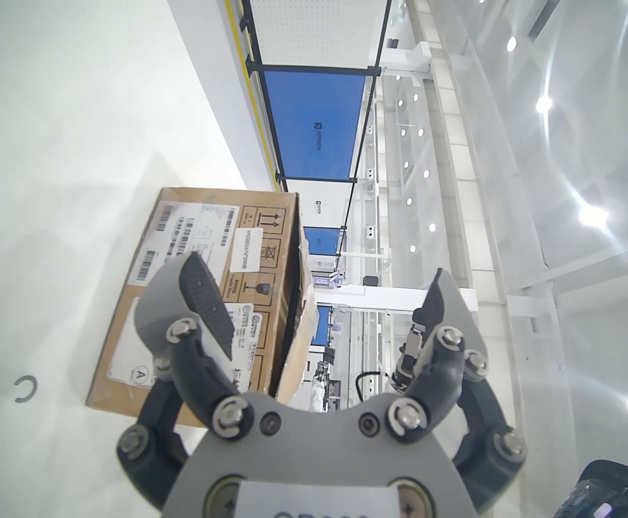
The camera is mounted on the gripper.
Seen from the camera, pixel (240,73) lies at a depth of 1.828 metres.
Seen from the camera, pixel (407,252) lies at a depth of 6.429 metres.
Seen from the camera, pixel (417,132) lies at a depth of 6.117 metres.
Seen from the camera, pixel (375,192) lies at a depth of 6.604 metres.
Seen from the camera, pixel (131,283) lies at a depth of 0.234 metres.
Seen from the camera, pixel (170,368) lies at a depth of 0.075 metres.
